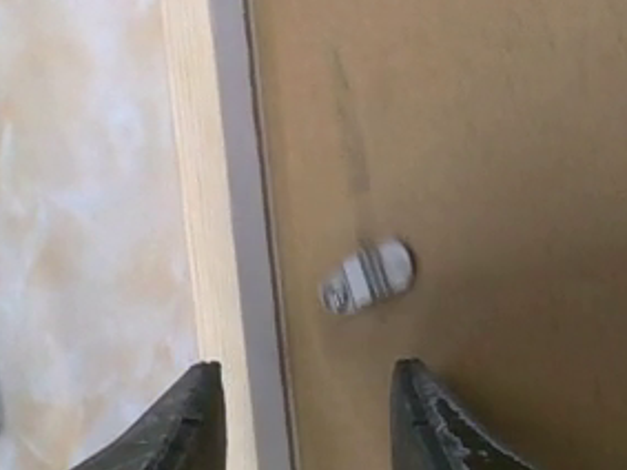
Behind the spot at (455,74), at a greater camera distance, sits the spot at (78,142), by 10 cm.
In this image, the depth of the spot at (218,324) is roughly 18 cm.
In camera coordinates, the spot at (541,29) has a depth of 13 cm.
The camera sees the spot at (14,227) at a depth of 27 cm.
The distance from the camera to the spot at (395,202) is 15 cm.
